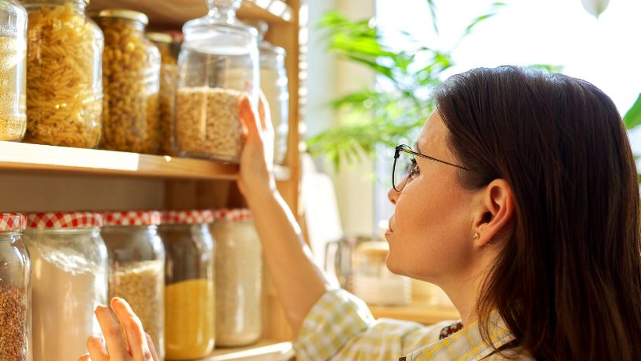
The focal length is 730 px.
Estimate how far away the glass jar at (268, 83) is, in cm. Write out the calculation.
Endpoints: (254, 20), (283, 162)
Physical size ≈ 24.7 cm
Size in the image = sqrt((283 - 254)^2 + (162 - 20)^2) = 145 px
Depth = focal length * physical size / size in the image = 730 * 24.7 / 145 = 124.4 cm
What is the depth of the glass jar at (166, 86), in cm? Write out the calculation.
Endpoints: (162, 32), (176, 155)
Physical size ≈ 18.7 cm
Size in the image = sqrt((176 - 162)^2 + (155 - 32)^2) = 124 px
Depth = focal length * physical size / size in the image = 730 * 18.7 / 124 = 110.1 cm
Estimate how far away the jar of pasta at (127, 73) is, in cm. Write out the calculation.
Endpoints: (126, 9), (134, 152)
Physical size ≈ 19.5 cm
Size in the image = sqrt((134 - 126)^2 + (152 - 9)^2) = 143 px
Depth = focal length * physical size / size in the image = 730 * 19.5 / 143 = 99.5 cm
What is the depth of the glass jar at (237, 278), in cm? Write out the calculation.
Endpoints: (235, 208), (240, 346)
Physical size ≈ 23.9 cm
Size in the image = sqrt((240 - 235)^2 + (346 - 208)^2) = 138 px
Depth = focal length * physical size / size in the image = 730 * 23.9 / 138 = 126.4 cm
